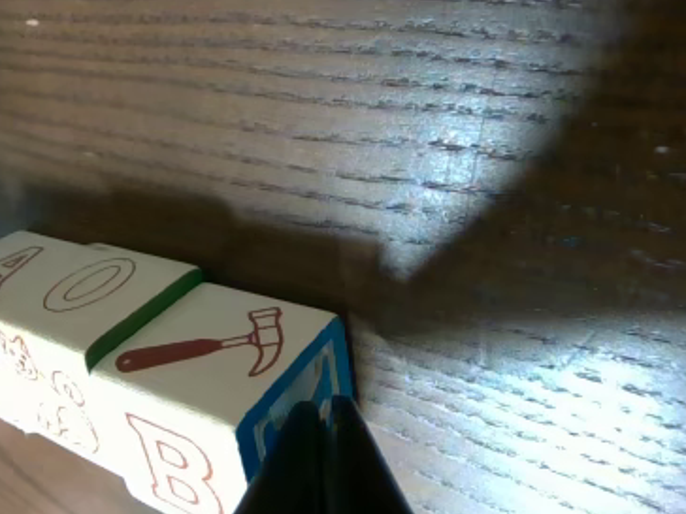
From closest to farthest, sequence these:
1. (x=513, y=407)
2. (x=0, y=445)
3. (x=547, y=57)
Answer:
(x=547, y=57) → (x=513, y=407) → (x=0, y=445)

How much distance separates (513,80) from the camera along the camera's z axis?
74 millimetres

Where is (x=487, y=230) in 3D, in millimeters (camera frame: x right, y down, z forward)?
(20, -4, 86)

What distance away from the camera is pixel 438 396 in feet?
0.346

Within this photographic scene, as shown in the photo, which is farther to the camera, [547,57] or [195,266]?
[195,266]

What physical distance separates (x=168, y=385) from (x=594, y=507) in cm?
7.0

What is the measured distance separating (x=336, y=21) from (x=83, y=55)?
0.173 ft

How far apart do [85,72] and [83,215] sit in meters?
0.035

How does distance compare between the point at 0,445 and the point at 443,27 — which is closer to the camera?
the point at 443,27

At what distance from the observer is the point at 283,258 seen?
4.22 inches

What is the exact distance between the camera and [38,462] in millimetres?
217

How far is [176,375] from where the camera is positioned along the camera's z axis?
0.314ft

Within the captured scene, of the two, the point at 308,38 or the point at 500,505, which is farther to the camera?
the point at 500,505

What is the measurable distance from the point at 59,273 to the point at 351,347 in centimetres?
6.0

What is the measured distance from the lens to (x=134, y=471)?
10.6cm

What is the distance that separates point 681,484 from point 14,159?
0.461 ft

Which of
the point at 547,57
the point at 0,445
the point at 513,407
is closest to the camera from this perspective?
the point at 547,57

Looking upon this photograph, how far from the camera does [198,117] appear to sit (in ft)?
0.330

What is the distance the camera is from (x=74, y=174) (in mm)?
125

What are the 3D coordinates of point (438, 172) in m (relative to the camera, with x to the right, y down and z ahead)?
(0.013, -0.012, 0.085)

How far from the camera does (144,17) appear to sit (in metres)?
0.096

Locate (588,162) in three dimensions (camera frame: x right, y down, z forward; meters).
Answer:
(0.029, -0.011, 0.075)

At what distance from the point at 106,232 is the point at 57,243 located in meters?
0.011
